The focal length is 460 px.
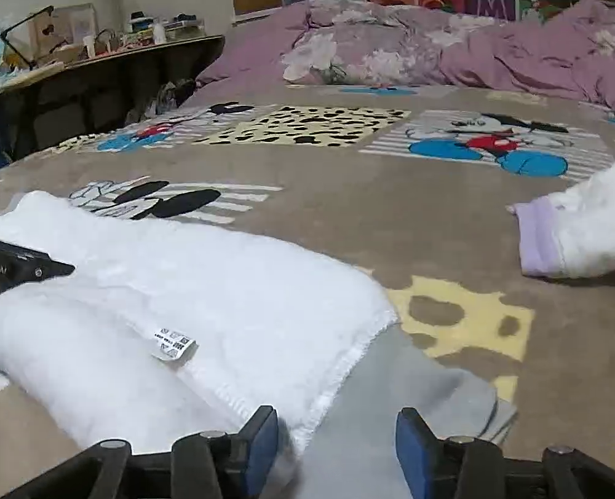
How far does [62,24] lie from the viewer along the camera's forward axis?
1607 millimetres

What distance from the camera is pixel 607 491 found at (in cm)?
6.1

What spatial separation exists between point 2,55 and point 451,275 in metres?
1.85

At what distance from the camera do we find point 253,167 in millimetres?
482

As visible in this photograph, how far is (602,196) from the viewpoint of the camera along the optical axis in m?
0.25

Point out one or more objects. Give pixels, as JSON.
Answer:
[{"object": "cluttered shelf", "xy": [96, 58]}]

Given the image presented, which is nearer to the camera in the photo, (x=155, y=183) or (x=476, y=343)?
(x=476, y=343)

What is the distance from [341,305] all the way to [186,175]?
37.3 centimetres

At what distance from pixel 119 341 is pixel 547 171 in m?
0.42

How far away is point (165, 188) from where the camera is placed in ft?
1.49

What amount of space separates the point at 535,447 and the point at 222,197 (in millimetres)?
323

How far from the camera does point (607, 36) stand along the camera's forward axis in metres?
0.95

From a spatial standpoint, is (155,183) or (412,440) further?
(155,183)

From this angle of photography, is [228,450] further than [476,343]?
No

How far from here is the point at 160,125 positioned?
0.88 metres

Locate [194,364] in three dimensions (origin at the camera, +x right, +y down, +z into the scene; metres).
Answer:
(-0.042, 0.042, 0.162)

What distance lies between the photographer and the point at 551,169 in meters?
0.43

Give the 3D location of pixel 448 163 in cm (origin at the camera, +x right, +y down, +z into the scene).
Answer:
(14.3, -9.2, 45.1)
